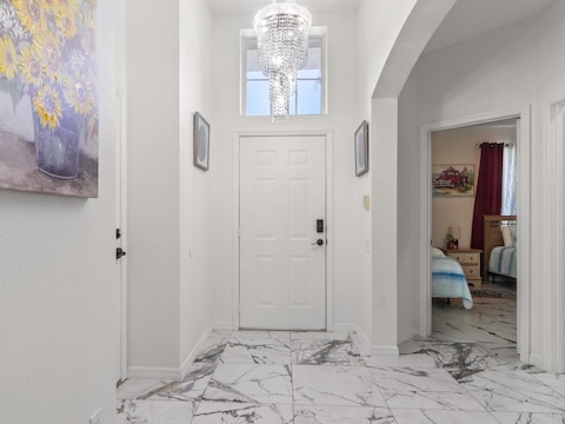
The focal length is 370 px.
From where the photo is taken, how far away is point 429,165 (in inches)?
142

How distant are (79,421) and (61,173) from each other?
879mm

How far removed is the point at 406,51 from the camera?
8.02 feet

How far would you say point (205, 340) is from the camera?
11.2ft

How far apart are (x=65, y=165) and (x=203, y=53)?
2633 millimetres

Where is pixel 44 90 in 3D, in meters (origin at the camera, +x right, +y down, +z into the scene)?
(-0.67, -0.34, 1.03)

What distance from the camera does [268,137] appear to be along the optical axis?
3.82m

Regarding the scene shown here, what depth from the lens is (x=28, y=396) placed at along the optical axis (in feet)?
3.41

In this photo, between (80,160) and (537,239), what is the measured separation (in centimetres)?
325

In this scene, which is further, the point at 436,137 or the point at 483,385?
the point at 436,137

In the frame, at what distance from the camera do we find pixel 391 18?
98.1 inches

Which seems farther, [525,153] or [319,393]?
[525,153]

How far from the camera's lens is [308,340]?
349cm

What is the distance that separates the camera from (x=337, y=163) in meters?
3.80

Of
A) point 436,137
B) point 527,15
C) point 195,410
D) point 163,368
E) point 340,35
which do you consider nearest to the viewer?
point 195,410

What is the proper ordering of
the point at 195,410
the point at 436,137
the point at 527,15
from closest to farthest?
the point at 195,410, the point at 527,15, the point at 436,137

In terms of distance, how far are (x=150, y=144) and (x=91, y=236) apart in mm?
1405

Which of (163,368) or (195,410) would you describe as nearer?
(195,410)

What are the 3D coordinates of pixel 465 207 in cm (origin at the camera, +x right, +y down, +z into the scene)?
(326, -7, 681)

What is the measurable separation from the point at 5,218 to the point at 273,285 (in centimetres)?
305

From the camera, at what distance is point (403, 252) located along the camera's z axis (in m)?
3.59

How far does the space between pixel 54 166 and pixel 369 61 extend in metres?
2.80

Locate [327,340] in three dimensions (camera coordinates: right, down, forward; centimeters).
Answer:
(42, 121, 350)
